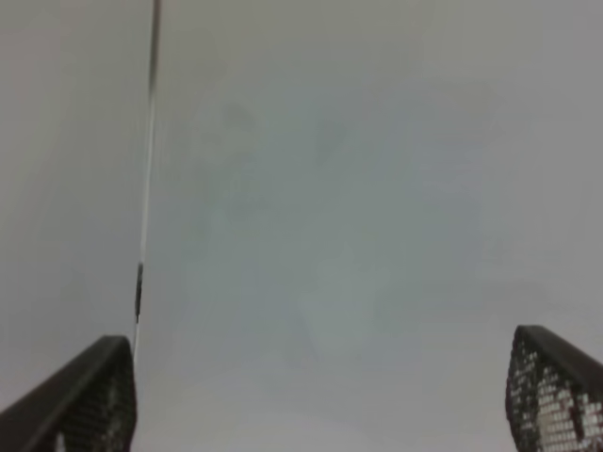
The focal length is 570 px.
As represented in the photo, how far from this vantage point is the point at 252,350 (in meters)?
0.41

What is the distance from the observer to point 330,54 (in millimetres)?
372

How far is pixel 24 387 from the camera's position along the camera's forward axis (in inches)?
17.13

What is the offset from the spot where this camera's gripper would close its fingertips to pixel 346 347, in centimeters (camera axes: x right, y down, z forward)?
(2.8, 5.5, 28.7)

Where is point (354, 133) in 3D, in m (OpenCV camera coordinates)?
(0.034, -0.062, 0.379)

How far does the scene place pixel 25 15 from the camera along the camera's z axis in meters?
0.38

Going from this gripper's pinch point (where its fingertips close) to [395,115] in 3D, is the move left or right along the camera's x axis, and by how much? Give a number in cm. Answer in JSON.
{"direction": "right", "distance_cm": 5.7}

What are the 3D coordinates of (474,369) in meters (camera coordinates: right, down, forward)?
(0.119, 0.099, 0.402)

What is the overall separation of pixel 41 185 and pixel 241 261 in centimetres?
14.9

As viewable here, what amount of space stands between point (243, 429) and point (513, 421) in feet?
1.13

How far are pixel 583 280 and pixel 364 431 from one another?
0.19 meters

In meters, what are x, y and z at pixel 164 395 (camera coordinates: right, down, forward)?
(-0.102, 0.123, 0.424)

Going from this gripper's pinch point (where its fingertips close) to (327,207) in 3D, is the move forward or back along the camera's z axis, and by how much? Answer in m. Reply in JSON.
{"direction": "forward", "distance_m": 0.269}

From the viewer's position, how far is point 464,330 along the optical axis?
39.7 centimetres

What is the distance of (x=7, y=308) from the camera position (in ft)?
1.39

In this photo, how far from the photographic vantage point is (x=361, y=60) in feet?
1.22

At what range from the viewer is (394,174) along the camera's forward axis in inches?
14.98

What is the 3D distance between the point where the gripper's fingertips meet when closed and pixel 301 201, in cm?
27.4

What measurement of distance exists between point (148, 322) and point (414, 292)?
0.628 feet

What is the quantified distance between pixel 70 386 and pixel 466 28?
1.106 ft

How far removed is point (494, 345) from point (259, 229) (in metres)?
0.18

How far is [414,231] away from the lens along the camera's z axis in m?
0.39
